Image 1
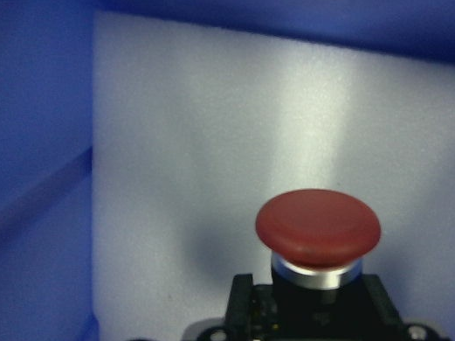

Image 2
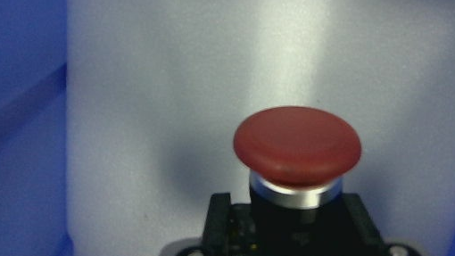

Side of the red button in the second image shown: right.
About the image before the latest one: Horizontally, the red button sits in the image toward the right.
